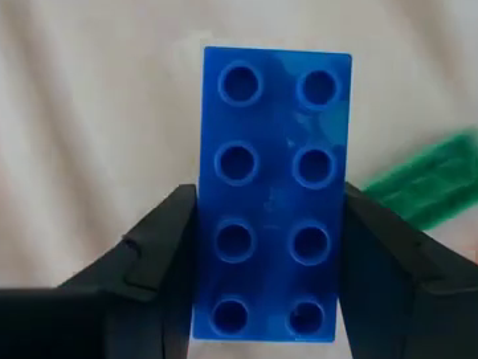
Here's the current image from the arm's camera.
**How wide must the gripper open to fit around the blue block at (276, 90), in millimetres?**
Just about 30 millimetres.

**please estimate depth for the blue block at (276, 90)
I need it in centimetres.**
I'd estimate 9.0 centimetres.

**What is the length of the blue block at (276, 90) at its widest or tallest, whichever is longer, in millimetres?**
My estimate is 62 millimetres.

